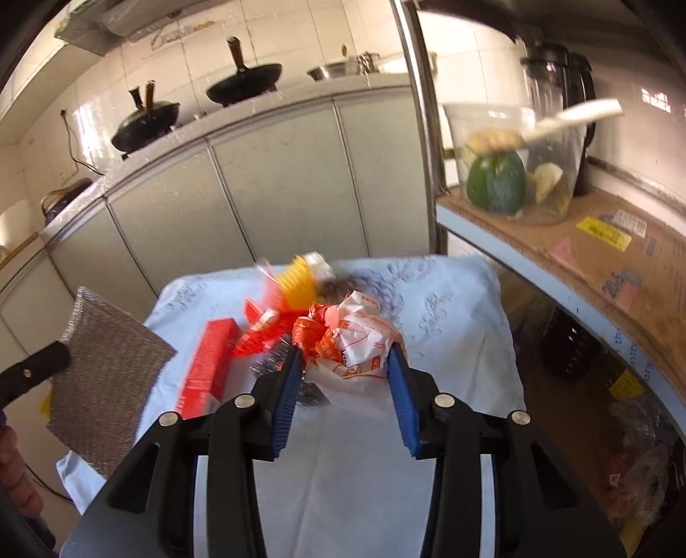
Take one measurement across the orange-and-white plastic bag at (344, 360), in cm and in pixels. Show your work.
Real span ≈ 5.9 cm
Edge pixels: (340, 405), (352, 292)
Span in pixels = √((352 − 340)² + (405 − 292)²) = 114 px
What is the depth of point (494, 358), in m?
0.195
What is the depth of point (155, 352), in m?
0.142
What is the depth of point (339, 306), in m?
0.130
